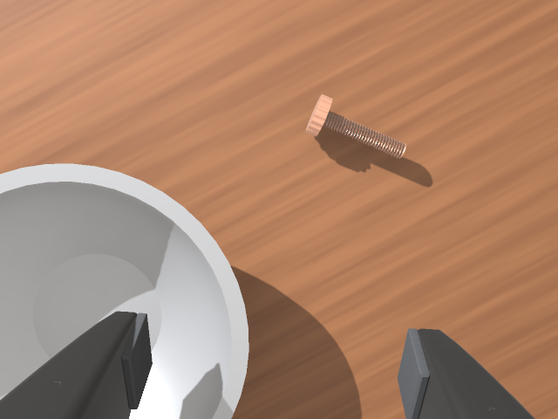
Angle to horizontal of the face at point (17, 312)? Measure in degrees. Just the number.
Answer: 35
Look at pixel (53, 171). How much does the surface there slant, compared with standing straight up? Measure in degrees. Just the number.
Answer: 90
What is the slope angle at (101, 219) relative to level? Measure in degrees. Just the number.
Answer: 42
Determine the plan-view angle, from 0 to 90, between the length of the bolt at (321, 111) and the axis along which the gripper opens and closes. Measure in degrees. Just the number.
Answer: 20
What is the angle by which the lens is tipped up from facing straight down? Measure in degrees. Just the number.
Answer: 5
